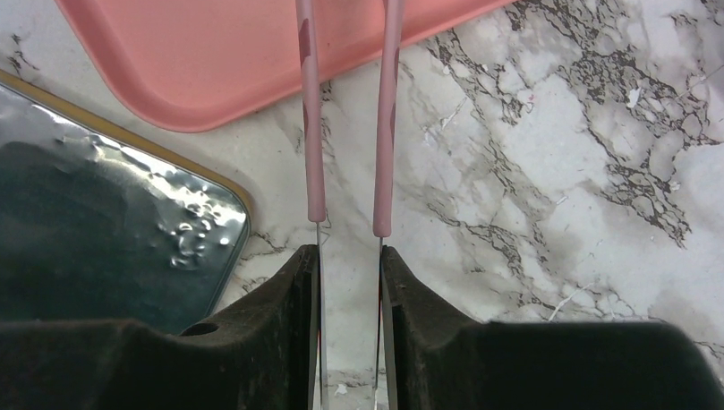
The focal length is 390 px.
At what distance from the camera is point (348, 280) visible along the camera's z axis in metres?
0.210

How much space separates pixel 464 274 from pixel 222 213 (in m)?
0.130

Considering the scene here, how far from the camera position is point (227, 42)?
16.6cm

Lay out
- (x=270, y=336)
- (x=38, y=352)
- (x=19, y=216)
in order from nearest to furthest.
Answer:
(x=38, y=352)
(x=270, y=336)
(x=19, y=216)

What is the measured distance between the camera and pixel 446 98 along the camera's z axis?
17.9 centimetres

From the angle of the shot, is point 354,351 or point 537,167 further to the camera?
point 354,351

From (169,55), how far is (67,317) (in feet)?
0.502

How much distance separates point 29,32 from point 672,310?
1.168 feet

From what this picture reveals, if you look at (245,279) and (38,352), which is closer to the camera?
(38,352)

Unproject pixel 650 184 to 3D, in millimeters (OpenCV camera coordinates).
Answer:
(149, -10, 197)

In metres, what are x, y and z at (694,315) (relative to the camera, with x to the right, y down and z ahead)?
(0.197, 0.066, 0.226)

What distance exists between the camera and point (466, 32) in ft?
0.556

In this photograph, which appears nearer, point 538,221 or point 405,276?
point 405,276

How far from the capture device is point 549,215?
0.201 m

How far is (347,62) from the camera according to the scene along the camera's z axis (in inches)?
6.57

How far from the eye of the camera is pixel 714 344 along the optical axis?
0.767ft

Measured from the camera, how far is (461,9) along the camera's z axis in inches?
6.38

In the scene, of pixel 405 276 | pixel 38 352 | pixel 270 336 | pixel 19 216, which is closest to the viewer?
pixel 38 352

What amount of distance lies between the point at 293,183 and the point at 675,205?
0.200m

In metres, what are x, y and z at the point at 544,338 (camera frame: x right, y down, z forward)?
(0.015, 0.011, 0.033)

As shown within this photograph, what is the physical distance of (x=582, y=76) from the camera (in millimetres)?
177

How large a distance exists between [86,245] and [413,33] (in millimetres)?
189

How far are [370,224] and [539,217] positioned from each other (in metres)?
0.088
